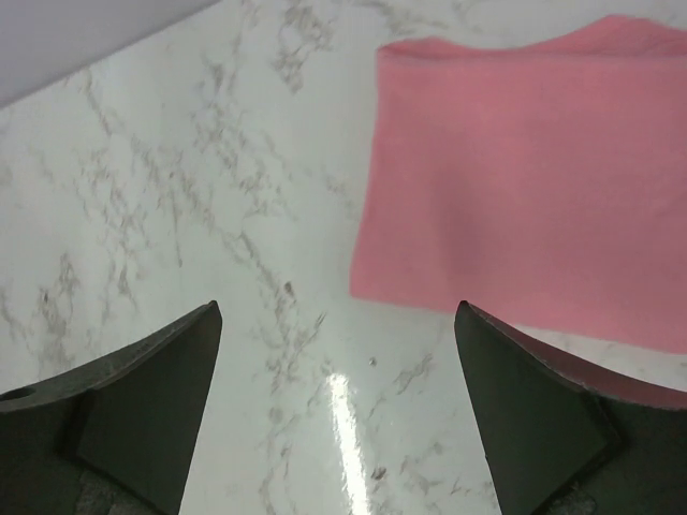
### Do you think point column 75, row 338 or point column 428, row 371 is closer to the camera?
Point column 428, row 371.

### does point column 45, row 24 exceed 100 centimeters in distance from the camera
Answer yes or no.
No.

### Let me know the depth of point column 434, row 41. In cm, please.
35.0 centimeters.

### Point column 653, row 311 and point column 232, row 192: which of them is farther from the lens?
Point column 232, row 192.

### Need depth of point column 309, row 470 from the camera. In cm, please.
33.6 centimeters.

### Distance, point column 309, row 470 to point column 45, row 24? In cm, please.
50.9 centimeters.

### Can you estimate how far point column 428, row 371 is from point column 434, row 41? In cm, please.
27.1 centimeters.

